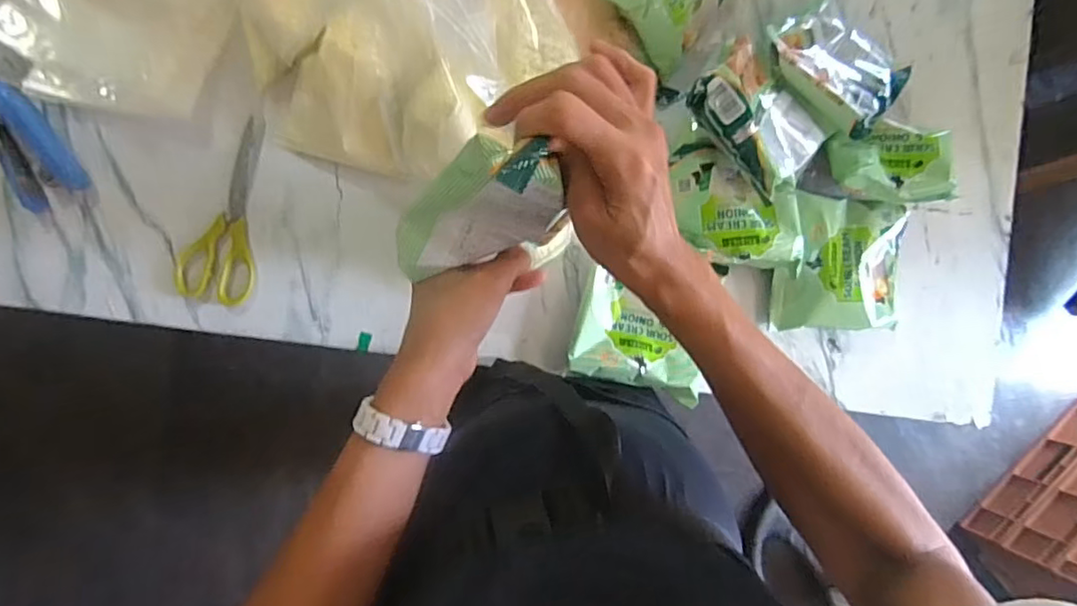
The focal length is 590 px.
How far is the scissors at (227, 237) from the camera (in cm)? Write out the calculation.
Edge pixels: (250, 115), (239, 306)
Real span across the line of sight ≈ 18.8 cm
Apparent span = √((250 - 239)² + (306 - 115)²) = 191 px
Depth = focal length · real span / apparent span = 590 · 18.8 / 191 = 58.1 cm
